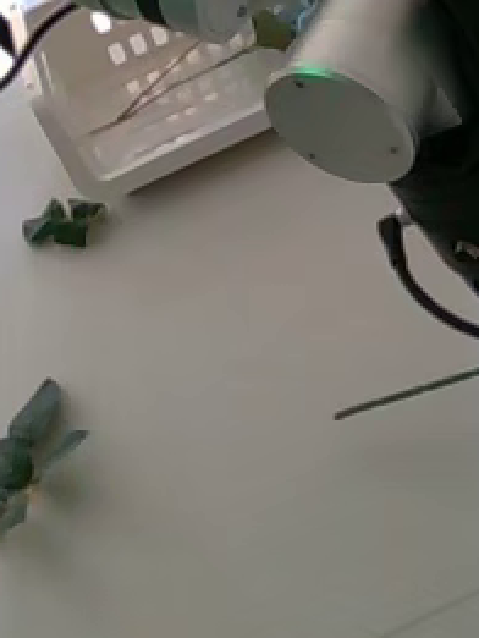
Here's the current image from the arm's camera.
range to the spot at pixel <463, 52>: 0.355m.
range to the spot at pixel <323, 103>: 0.349m.
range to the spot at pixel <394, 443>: 0.589m.
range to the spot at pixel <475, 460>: 0.560m.
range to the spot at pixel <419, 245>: 0.707m.
